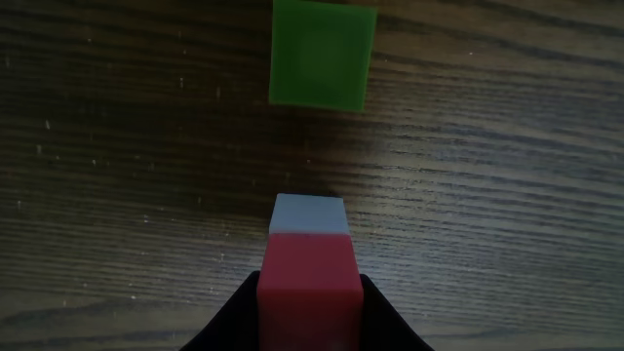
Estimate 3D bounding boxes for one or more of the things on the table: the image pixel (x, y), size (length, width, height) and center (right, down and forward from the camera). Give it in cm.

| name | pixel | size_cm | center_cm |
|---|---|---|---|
| white block | [292, 214] | [2.5, 0.4, 2.5] | [-0.1, 1.3, 11.4] |

